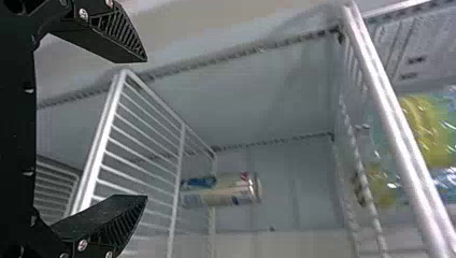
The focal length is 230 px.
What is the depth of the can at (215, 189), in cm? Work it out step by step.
True span ~ 13.4 cm
Edges: (180, 192), (261, 187)
Span in the image = sqrt((261 - 180)**2 + (192 - 187)**2) = 81 px
Depth = focal length * true span / span in the image = 230 * 13.4 / 81 = 38.0 cm
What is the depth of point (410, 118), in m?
0.178
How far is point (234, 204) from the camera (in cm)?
36.9
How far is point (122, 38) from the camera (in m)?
0.143
